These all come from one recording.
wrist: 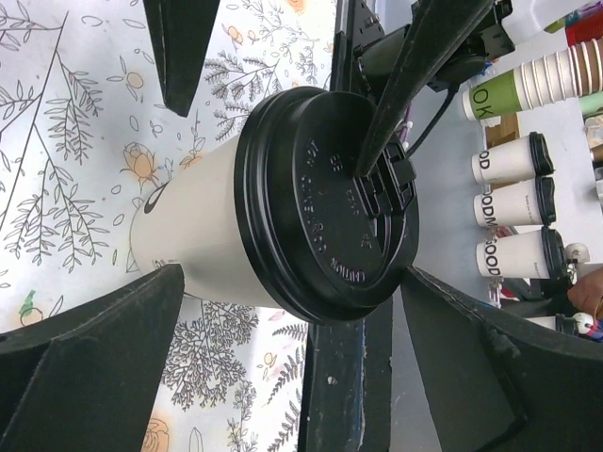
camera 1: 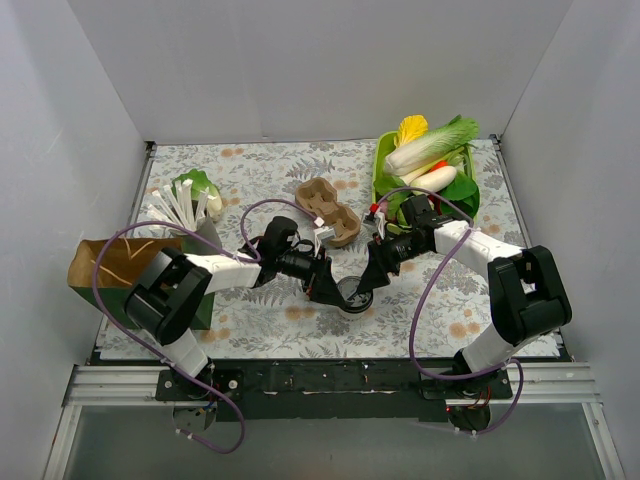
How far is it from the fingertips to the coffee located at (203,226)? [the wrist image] The Euclidean distance from the gripper fingertips to the coffee located at (203,226) is 40 mm.
